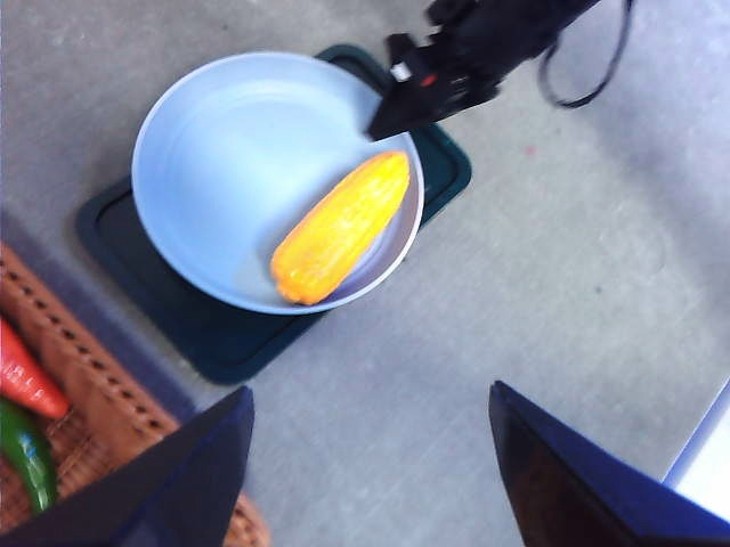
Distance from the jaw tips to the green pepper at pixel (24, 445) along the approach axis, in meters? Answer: 0.128m more.
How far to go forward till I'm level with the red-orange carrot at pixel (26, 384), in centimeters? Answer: 14.6cm.
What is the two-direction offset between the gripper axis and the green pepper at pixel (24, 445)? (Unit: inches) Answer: Aligning the claw with the green pepper at pixel (24, 445) in gripper coordinates takes 7.6in to the left and 4.6in down.
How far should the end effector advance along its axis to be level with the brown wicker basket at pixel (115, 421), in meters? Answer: Roughly 0.137m ahead of the tips.
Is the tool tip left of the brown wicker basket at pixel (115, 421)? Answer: No
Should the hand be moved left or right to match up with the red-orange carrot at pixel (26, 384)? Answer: Should be left.
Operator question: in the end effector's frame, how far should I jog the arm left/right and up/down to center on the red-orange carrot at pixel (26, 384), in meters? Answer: Aligning the claw with the red-orange carrot at pixel (26, 384) in the tool frame takes 0.195m to the left and 0.089m down.
